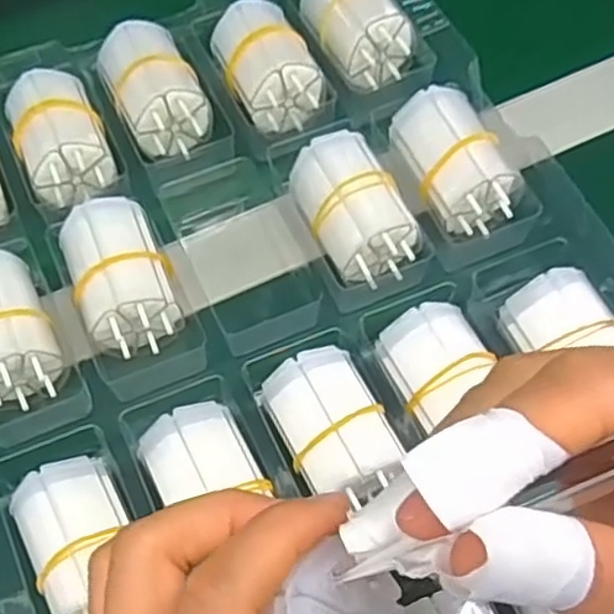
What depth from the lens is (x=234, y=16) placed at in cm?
40.9

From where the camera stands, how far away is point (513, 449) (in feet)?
0.463

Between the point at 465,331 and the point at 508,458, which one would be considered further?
the point at 465,331

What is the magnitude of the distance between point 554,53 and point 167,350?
1.932m

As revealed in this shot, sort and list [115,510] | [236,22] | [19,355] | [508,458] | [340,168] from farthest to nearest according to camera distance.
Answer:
[236,22]
[340,168]
[19,355]
[115,510]
[508,458]

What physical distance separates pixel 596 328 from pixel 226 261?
168mm

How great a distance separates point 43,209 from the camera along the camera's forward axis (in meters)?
0.361

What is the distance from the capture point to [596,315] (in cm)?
31.5

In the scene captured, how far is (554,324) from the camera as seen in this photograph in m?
0.312

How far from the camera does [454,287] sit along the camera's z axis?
1.087 ft

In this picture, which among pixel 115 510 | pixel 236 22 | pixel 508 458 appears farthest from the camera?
pixel 236 22

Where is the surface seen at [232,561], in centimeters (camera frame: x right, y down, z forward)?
(-1.6, 5.5, 15.8)

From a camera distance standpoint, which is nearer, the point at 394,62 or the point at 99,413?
the point at 99,413

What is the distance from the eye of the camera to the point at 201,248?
0.375m

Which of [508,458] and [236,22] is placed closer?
[508,458]

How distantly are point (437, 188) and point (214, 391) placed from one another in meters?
0.133

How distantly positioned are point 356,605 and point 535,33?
2.046 m

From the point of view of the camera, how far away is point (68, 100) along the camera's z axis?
37.4cm

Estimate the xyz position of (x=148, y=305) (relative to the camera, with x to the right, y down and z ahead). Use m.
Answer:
(-0.065, 0.001, 0.314)

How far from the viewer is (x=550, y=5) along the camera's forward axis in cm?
195.6

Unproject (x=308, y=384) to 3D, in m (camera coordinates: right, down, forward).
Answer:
(0.000, 0.031, 0.289)

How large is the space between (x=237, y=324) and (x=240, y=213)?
6.5 cm

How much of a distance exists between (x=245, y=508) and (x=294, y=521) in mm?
25
